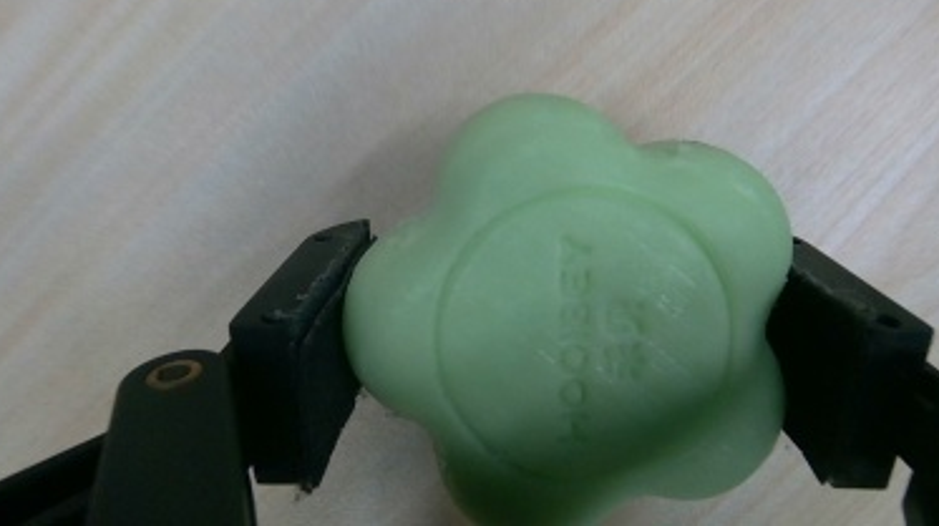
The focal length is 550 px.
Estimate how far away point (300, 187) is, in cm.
11.5
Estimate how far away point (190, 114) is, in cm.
11.4
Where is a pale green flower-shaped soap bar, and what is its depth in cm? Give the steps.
Pixel: (557, 305)
Opposite edges: (348, 302), (763, 321)
Apparent size = √((763 - 348)² + (321 - 302)²) = 415 px
Real size ≈ 5.6 cm
Distance from the camera = focal length · real size / apparent size = 550 · 5.6 / 415 = 7.4 cm
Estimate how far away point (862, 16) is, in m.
0.115
